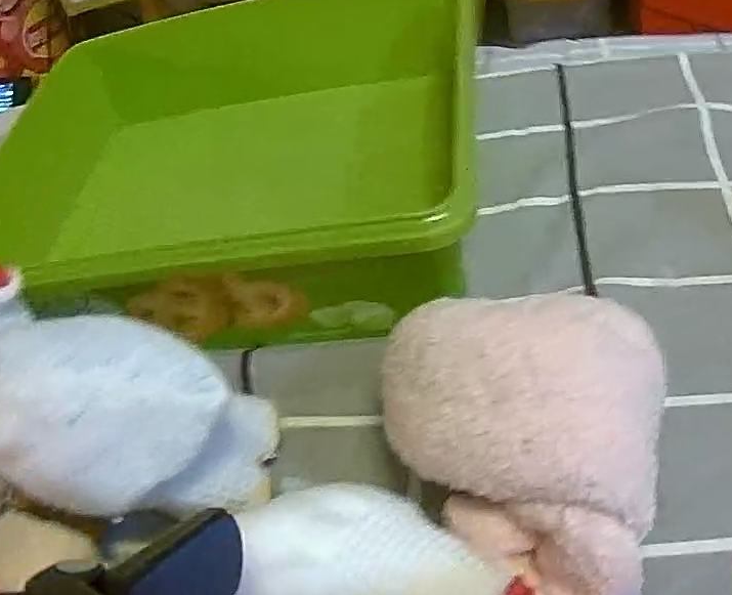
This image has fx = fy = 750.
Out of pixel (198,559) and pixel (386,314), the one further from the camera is pixel (386,314).
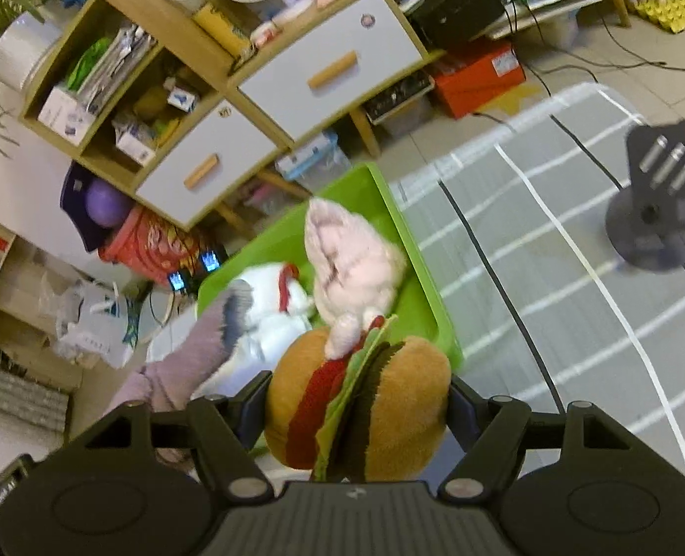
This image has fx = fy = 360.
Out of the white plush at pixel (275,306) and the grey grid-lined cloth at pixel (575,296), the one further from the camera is the white plush.
